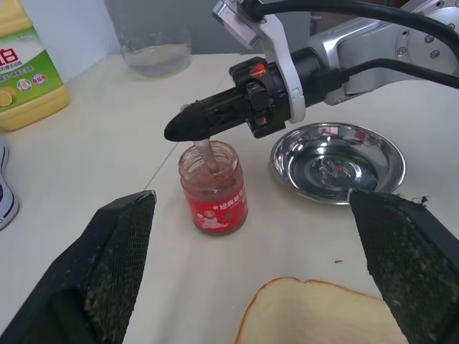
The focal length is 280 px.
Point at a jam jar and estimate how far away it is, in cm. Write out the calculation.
Location: (216, 195)
Edge pixels: (185, 196), (243, 180)
Span in pixels = sqrt((243 - 185)^2 + (196 - 180)^2) = 60 px
True span: about 5.3 cm
Depth = focal length * true span / span in pixels = 280 * 5.3 / 60 = 24.7 cm
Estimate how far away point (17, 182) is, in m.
0.39
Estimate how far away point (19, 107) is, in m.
0.48
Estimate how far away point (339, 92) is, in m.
0.23
